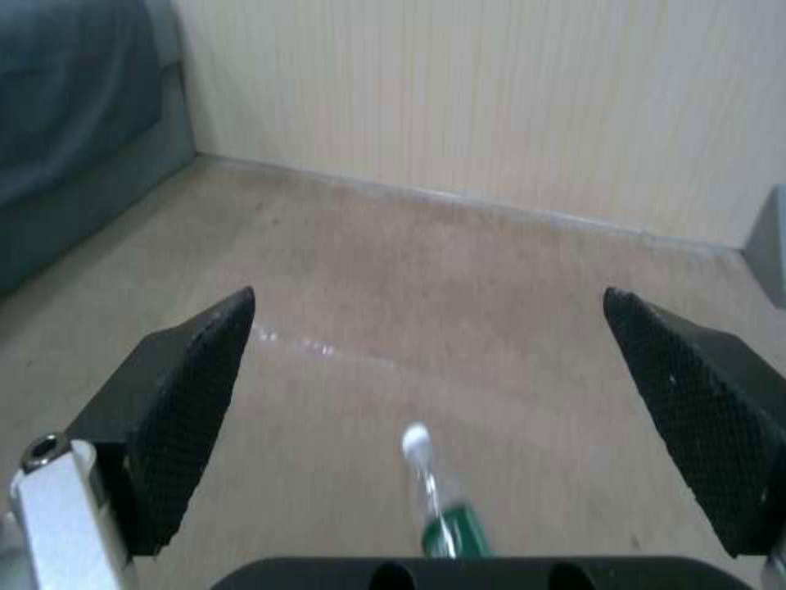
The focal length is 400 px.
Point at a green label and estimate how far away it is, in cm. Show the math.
Pixel: (454, 535)
Edge pixels: (423, 533), (482, 530)
Size in the image = sqrt((482 - 423)**2 + (533 - 530)**2) = 59 px
Real size ~ 5.7 cm
Distance from the camera = focal length * real size / size in the image = 400 * 5.7 / 59 = 38.6 cm
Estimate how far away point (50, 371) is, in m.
0.544
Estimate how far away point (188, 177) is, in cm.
94.4
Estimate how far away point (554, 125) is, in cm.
78.2
